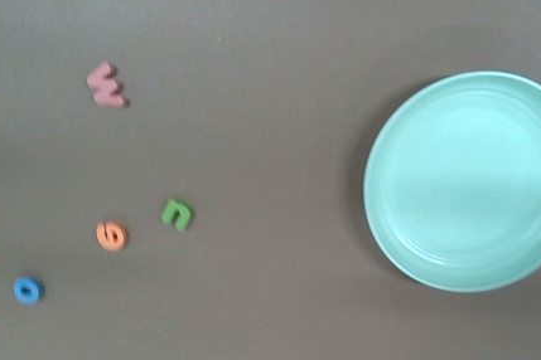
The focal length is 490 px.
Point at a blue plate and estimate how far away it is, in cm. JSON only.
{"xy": [476, 186], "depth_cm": 45.3}
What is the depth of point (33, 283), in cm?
48.3
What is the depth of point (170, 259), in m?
0.481
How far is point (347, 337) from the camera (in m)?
0.513
